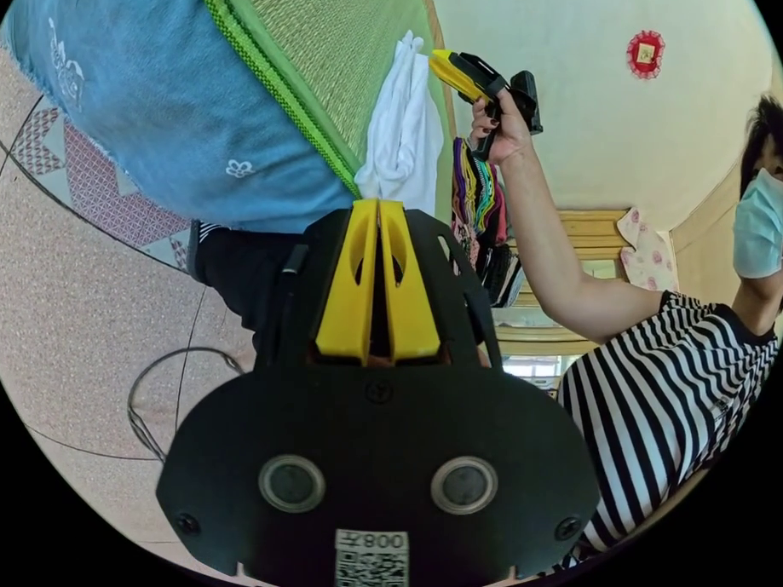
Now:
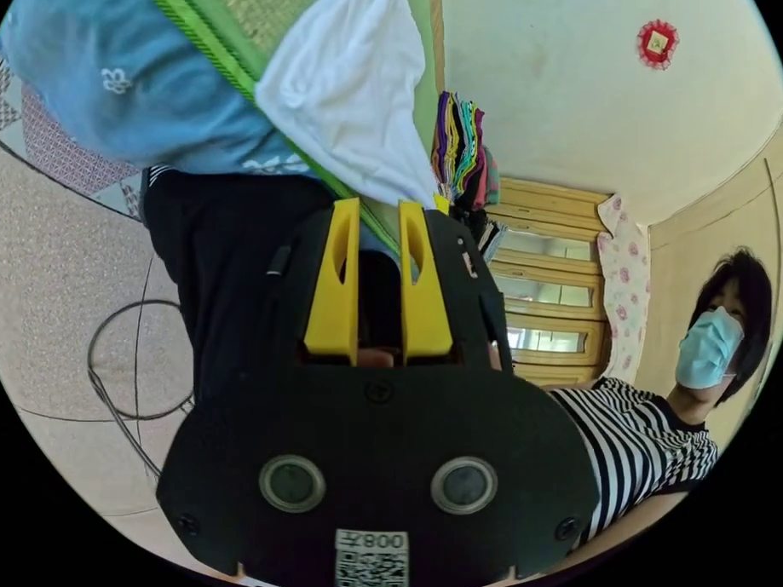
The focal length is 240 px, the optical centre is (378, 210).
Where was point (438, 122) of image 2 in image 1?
[455, 166]
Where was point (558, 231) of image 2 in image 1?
[581, 254]
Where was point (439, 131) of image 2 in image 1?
[456, 175]
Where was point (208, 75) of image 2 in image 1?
[321, 170]
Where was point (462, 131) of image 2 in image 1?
[478, 173]
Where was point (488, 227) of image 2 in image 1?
[513, 261]
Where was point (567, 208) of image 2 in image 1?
[586, 230]
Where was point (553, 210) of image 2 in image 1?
[573, 235]
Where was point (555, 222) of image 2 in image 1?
[577, 246]
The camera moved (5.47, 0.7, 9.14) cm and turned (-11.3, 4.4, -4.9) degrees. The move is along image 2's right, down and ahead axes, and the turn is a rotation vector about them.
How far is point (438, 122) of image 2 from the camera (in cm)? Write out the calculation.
Same point in image 1: (455, 166)
Lens distortion: small
With the camera's turn undone = (455, 166) rotated by (11.3, -4.4, 4.9) degrees = (444, 123)
Shift in x = 444 − 438 = 6 px, too small to triangulate
Estimated depth ≈ 135.8 cm
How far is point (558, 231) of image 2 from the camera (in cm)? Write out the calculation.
Same point in image 1: (581, 254)
Lens distortion: too large to triangulate
Estimated depth ≈ 202.7 cm
